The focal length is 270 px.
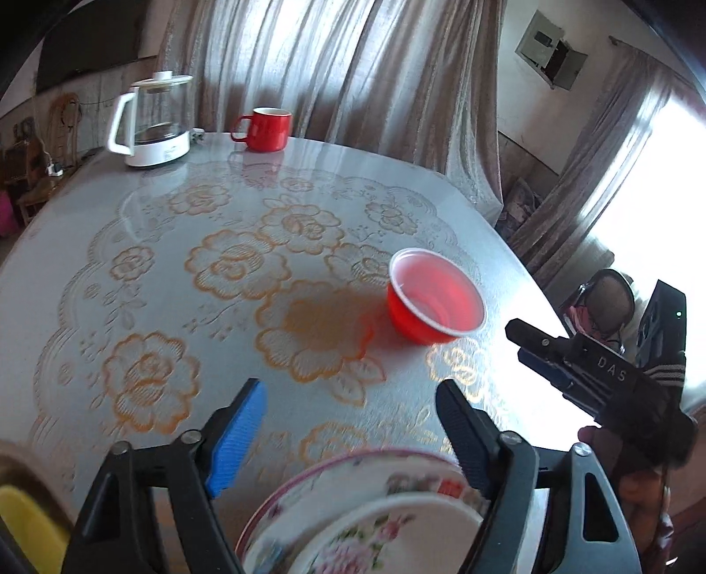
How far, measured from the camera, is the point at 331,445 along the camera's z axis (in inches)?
7.29

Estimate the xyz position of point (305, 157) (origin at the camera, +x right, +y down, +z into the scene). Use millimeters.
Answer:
(-92, -311, 492)

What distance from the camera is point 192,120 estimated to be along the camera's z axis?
3.613ft

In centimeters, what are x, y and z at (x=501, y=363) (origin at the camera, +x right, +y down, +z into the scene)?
(18.8, 6.7, 29.5)

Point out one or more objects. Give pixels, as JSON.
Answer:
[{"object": "glass kettle", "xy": [152, 122]}]

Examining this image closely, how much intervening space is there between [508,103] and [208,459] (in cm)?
245.7

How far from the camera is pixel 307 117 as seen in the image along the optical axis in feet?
4.237

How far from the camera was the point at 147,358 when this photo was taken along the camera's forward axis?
6.87 inches

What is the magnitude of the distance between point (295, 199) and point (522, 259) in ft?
7.216

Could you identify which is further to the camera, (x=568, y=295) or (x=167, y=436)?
(x=568, y=295)

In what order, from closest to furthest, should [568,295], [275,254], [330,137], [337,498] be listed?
[337,498] → [275,254] → [330,137] → [568,295]

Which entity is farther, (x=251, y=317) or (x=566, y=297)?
(x=566, y=297)

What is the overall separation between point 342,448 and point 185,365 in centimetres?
13.8

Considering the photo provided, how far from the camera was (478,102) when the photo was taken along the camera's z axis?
115.4cm

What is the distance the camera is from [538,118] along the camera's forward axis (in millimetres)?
1461

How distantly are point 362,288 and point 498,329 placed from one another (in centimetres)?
19.9

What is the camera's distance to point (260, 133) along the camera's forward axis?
42.8 cm

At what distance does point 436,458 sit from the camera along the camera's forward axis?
16.1 cm
